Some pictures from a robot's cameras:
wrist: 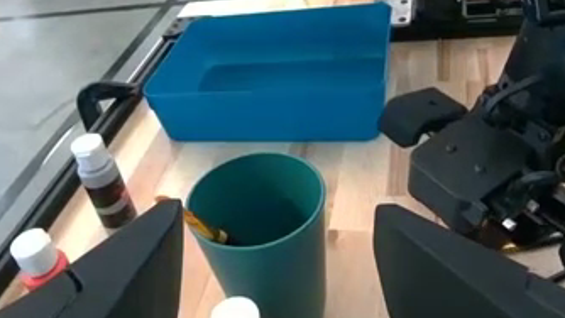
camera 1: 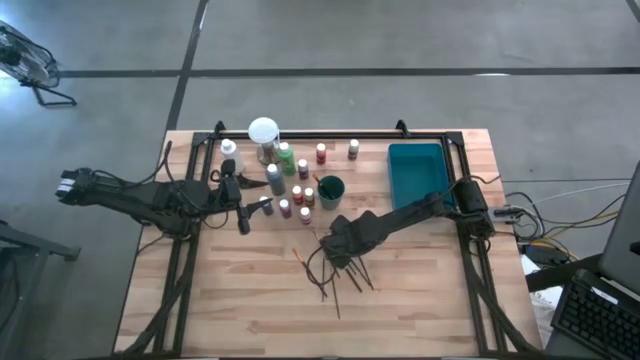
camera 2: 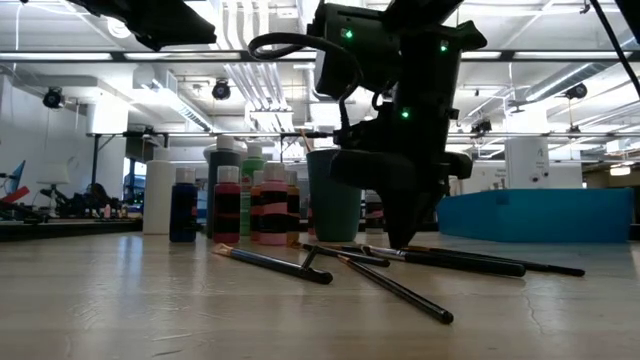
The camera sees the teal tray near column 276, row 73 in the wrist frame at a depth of 27 in.
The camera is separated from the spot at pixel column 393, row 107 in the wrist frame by 17 in.
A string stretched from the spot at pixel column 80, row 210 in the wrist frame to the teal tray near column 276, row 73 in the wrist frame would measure 11 in.
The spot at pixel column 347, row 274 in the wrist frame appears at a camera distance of 17 in.
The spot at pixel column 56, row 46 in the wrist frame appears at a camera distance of 117 in.
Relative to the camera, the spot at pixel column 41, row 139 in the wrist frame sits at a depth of 89 in.
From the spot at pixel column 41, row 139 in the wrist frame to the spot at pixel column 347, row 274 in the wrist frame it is 84 in.
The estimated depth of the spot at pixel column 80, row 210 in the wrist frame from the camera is 21 in.
